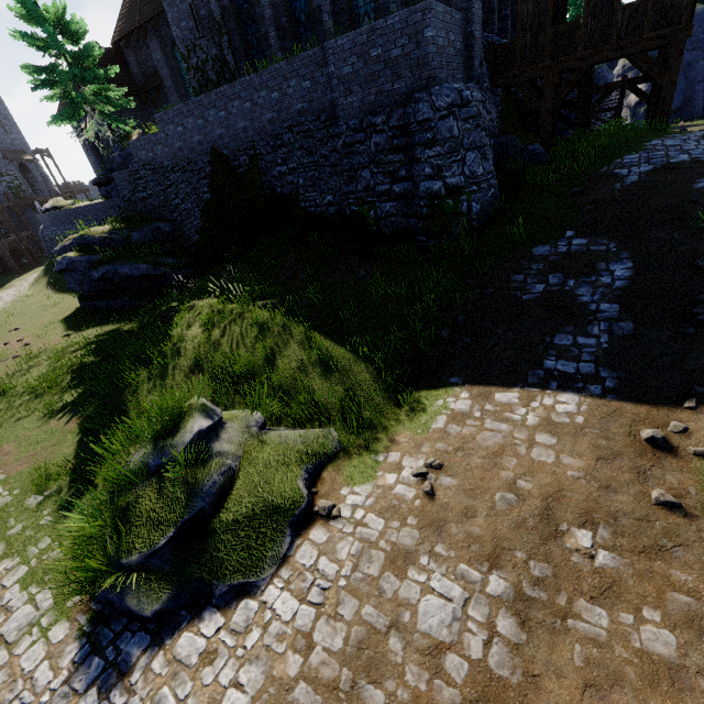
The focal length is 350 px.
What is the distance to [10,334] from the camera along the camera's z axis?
1839 cm

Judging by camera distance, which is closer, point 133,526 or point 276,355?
point 133,526

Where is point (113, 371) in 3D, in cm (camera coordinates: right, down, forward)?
(-820, 66, 1212)

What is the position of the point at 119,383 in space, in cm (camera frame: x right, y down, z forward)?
(-662, 89, 1002)

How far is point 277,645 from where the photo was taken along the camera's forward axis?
174 inches

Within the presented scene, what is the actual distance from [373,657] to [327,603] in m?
0.85

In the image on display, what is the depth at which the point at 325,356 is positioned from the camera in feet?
29.5

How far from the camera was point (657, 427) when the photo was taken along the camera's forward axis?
5.43m

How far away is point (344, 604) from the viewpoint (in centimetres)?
461

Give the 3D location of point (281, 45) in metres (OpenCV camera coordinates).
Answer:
(-3.25, -14.05, 16.14)

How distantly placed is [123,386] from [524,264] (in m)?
11.7

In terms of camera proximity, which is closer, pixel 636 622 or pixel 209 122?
pixel 636 622

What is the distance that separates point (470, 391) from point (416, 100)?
9.03m

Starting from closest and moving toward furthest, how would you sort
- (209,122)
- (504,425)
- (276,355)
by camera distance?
1. (504,425)
2. (276,355)
3. (209,122)

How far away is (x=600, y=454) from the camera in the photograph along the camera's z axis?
17.3ft

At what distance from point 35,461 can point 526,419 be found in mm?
11200

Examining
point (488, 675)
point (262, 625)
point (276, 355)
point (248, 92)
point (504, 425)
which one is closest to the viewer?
point (488, 675)

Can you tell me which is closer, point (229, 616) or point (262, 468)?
point (229, 616)

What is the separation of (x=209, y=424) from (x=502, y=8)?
2379 centimetres

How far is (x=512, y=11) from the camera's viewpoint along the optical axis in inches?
758

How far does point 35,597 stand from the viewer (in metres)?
5.60

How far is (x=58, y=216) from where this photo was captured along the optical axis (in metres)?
26.7

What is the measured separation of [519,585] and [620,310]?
18.7 feet
